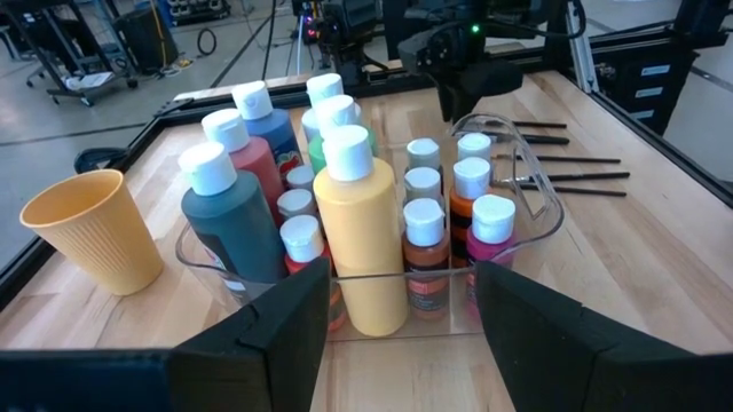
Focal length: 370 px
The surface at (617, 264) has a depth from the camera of 31 centimeters.
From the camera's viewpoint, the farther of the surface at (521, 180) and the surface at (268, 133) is the surface at (521, 180).
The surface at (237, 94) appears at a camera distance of 29 centimeters.
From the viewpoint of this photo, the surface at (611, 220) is 36 centimeters away.
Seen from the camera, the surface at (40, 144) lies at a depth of 290 centimeters.
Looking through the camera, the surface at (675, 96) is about 69 centimeters away.
